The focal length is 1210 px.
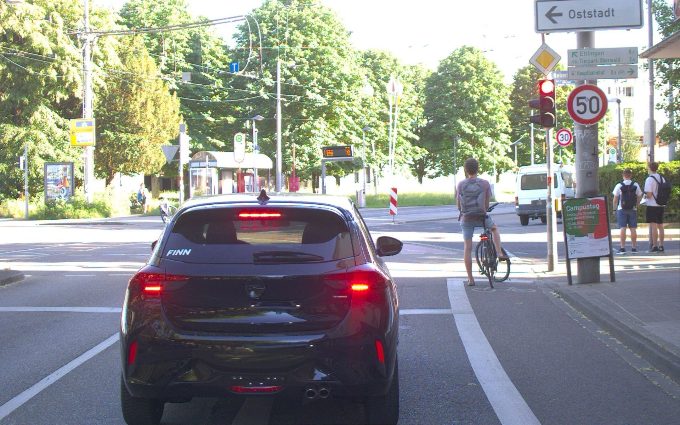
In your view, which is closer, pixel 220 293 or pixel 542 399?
pixel 220 293

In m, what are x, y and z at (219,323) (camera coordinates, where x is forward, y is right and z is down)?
(6.98, -0.68, 0.66)

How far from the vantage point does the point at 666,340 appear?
1077cm

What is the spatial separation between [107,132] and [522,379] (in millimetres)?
47036

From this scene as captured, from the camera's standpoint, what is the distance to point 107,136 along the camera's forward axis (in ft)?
180

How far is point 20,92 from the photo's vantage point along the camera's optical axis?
5887cm

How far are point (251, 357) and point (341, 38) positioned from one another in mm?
69363

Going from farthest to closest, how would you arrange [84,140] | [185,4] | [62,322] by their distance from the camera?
[185,4], [84,140], [62,322]

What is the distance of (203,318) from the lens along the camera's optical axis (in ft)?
22.9

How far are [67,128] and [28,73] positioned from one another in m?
3.38

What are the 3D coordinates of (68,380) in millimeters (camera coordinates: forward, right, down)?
(9300, -2063, 1313)

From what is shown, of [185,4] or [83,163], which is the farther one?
[185,4]

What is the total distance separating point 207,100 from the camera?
251 ft

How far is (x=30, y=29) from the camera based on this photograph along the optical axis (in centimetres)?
5769

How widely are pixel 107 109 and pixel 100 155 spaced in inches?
337

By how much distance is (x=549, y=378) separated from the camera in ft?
31.5

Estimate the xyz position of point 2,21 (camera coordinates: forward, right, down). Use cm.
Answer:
(5659, -1562, -866)

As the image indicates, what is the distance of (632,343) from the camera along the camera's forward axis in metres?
11.3

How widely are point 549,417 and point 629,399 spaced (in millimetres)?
1013

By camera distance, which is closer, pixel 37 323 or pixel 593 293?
pixel 37 323

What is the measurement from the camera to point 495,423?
785 cm

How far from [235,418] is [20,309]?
7572 mm

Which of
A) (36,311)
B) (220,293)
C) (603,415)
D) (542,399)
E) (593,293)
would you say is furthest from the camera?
(593,293)
